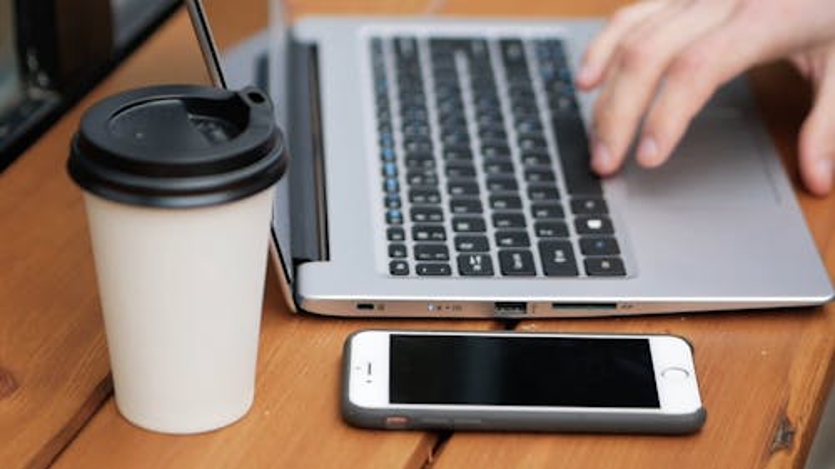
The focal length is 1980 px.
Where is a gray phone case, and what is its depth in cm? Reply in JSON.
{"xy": [510, 418], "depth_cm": 82.0}
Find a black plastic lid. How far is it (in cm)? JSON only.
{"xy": [179, 147], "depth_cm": 74.0}
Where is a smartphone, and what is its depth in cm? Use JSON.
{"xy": [520, 381], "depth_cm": 83.4}
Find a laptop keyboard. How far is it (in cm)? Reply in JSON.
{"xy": [488, 161], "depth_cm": 99.2}
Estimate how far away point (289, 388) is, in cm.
85.0
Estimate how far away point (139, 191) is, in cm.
72.5
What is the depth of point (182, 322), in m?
0.774
